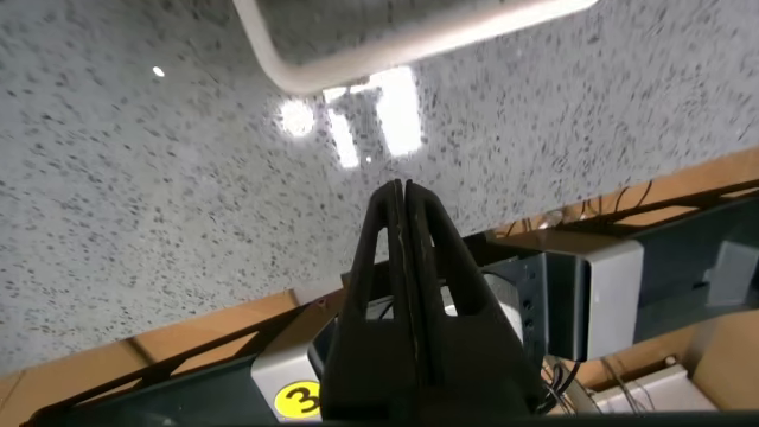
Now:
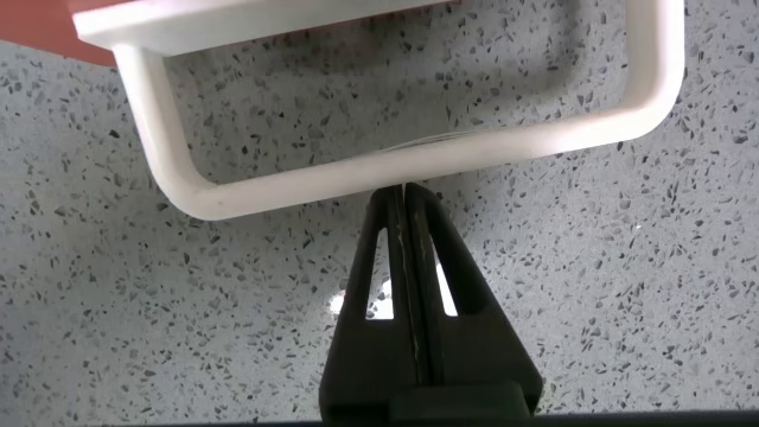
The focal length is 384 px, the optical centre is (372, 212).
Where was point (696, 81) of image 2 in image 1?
out of view
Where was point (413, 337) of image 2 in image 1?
on the gripper
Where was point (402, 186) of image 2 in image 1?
on the gripper
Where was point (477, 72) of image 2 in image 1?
out of view
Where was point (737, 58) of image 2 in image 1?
out of view
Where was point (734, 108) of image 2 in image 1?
out of view
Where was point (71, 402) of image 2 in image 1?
out of view
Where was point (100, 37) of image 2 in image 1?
out of view
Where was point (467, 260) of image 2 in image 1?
on the gripper
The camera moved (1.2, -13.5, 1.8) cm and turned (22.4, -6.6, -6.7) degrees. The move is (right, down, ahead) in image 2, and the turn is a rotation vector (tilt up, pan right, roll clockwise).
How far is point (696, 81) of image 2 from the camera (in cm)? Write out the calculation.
In image 1: out of view, so can't triangulate
Estimated depth ~ 14.7 cm
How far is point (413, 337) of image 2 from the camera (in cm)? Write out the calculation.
In image 1: it moves with the camera, so can't triangulate
Estimated depth ~ 7.3 cm
